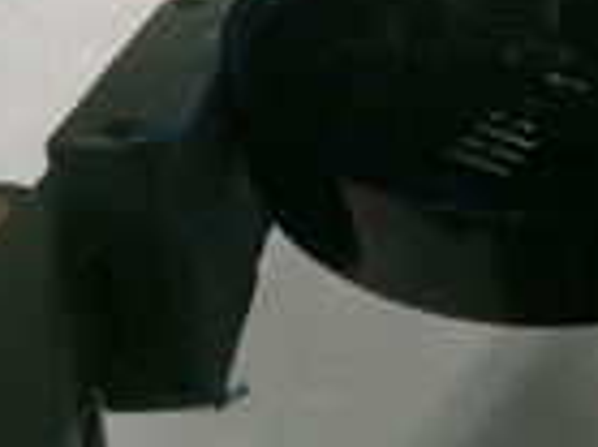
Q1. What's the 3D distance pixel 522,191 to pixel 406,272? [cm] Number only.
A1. 2.4

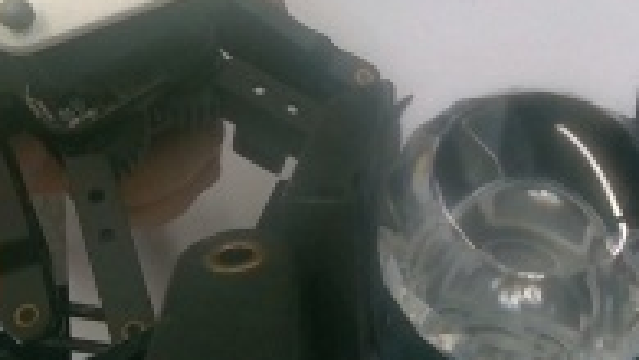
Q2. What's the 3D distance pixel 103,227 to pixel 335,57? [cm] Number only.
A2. 7.4

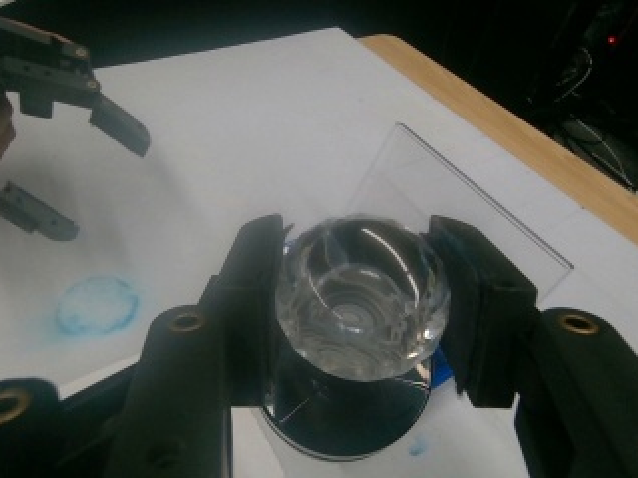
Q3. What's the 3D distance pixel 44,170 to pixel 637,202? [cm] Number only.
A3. 54.7

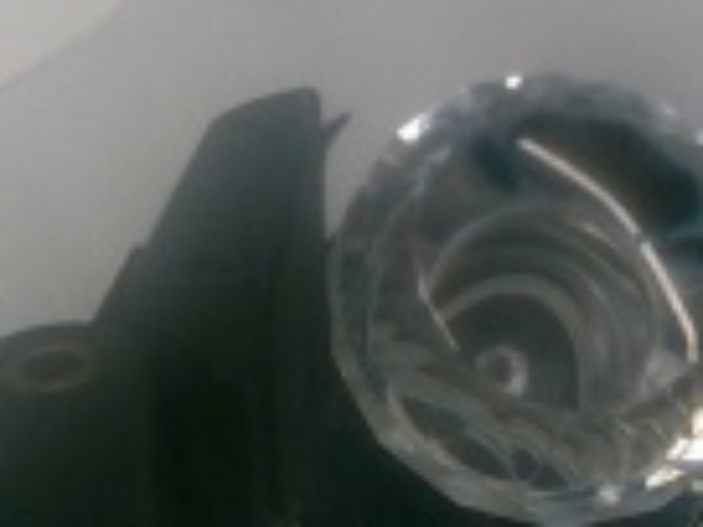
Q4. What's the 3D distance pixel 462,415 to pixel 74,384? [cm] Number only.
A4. 2.9

